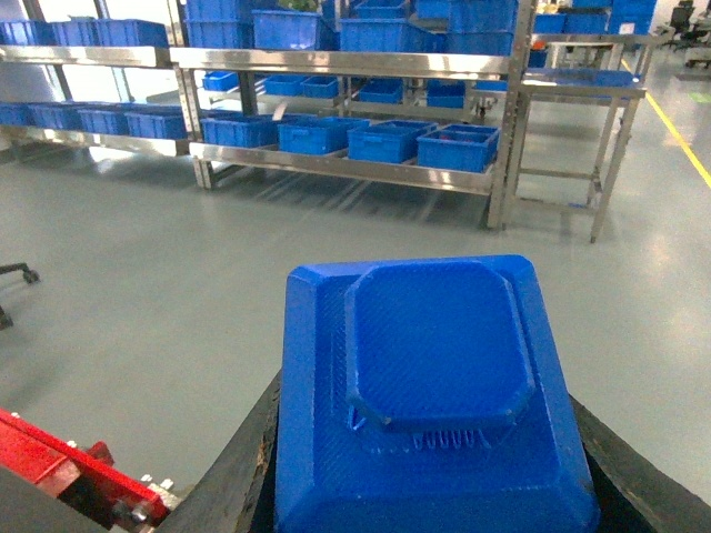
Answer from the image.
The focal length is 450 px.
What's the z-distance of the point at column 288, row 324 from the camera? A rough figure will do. It's roughly 75 millimetres from the lens.
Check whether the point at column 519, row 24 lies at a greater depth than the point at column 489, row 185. no
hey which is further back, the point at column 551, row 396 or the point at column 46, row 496 The point at column 46, row 496 is the farther one.
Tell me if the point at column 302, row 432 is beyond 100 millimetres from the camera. no
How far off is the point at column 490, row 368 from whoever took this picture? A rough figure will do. I'd estimate 65 millimetres.
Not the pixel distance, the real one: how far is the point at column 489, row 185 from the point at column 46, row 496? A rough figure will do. About 2250 millimetres, straight-line.
